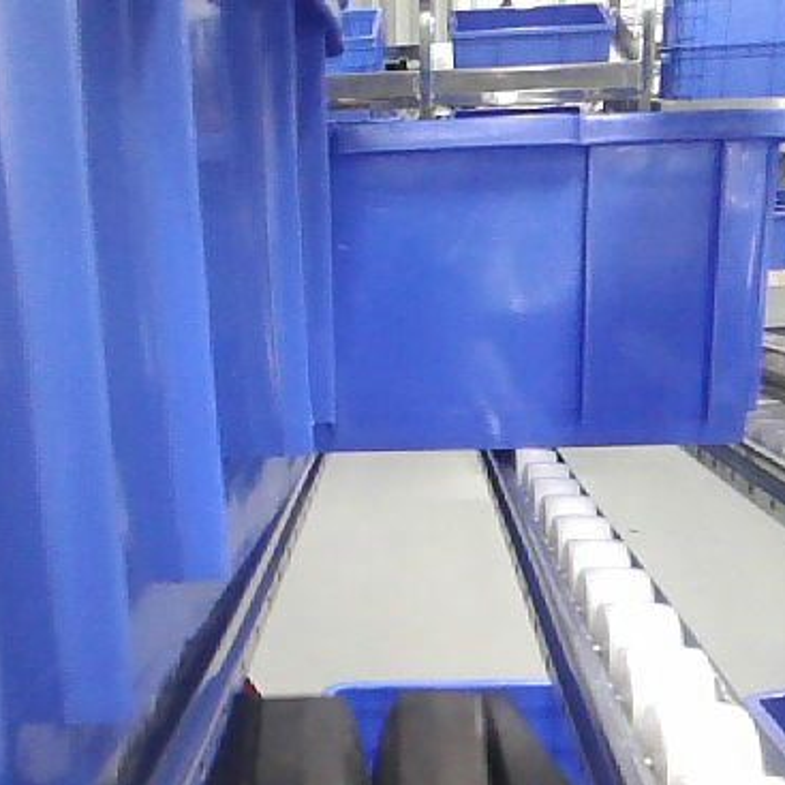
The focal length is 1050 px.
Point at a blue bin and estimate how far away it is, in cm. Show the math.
Position in the image: (495, 326)
Edges: (337, 285), (763, 275)
Size in pixels = √((763 - 337)² + (285 - 275)²) = 426 px
True size ≈ 22.4 cm
Distance from the camera = focal length × true size / size in pixels = 1050 × 22.4 / 426 = 55.2 cm
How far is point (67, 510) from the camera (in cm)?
17.8
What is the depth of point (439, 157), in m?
0.548
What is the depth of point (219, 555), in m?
0.263
